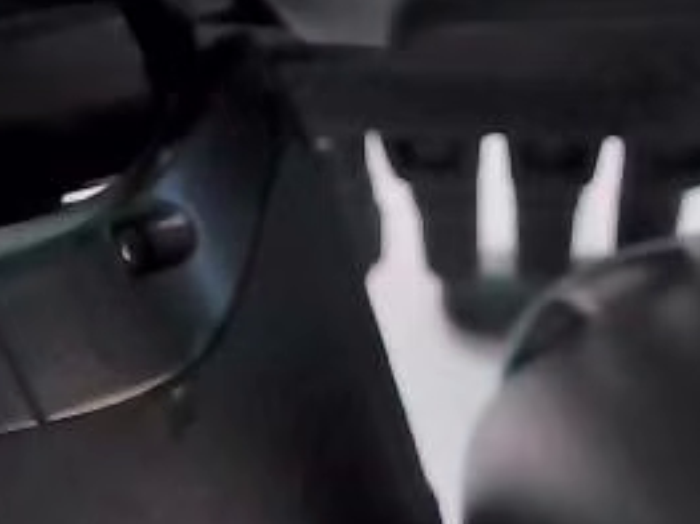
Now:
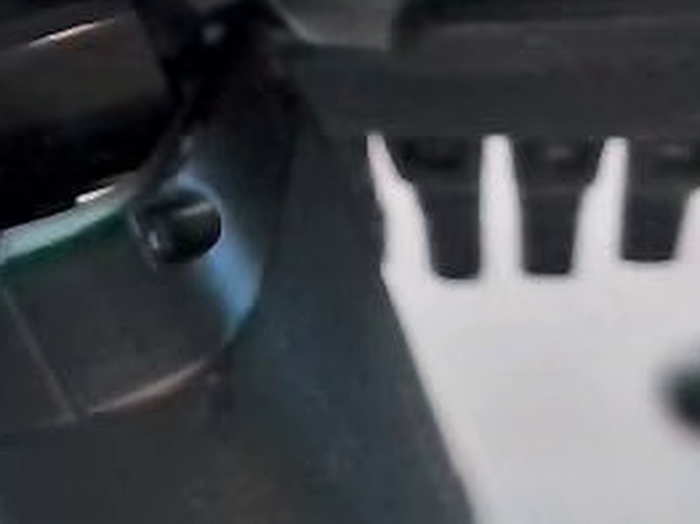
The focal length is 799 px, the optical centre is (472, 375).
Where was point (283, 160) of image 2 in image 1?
on the gripper
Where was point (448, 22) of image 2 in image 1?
on the gripper
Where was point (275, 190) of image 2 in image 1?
on the gripper
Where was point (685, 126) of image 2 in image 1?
on the gripper
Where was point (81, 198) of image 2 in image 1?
on the gripper
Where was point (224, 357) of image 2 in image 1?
on the gripper
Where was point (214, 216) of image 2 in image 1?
on the gripper
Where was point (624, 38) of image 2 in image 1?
on the gripper
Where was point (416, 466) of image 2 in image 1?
on the gripper
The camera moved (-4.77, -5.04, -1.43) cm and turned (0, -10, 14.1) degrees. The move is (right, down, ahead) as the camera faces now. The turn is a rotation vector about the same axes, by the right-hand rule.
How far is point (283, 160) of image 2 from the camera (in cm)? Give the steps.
In image 1: it moves with the camera, so can't triangulate
Depth by eye ≈ 6.3 cm
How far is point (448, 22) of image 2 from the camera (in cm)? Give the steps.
In image 1: it moves with the camera, so can't triangulate
Depth by eye ≈ 6.1 cm
